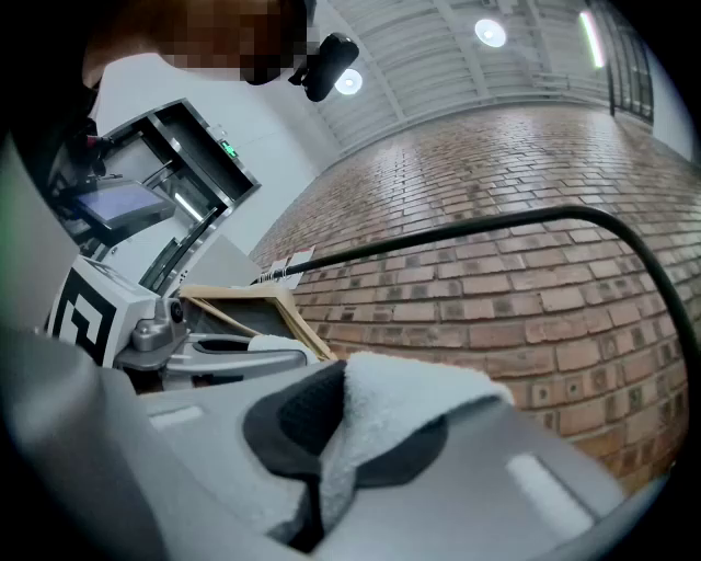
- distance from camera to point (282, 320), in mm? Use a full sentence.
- The estimated depth of point (282, 320) from the camera is 444mm.
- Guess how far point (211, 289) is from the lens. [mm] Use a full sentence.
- From where the picture was taken, point (211, 289) is about 346mm away.
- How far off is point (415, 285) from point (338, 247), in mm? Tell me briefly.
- Straight-line distance, point (338, 247) to point (415, 285): 451mm.
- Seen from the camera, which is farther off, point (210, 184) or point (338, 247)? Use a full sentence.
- Comparing point (210, 184) with point (338, 247), the object at greater depth is point (210, 184).
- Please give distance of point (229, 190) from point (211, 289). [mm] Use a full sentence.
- The 3D distance between point (229, 190) and point (211, 289) comes to 2330mm.
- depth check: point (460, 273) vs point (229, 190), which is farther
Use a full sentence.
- Of the two, point (460, 273) and point (229, 190), the farther is point (229, 190).
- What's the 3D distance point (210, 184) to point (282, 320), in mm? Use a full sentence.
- The Euclidean distance from point (210, 184) to point (282, 320) measures 2325mm.
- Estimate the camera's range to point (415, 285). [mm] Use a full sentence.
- The estimated depth of point (415, 285) from the camera is 440mm.
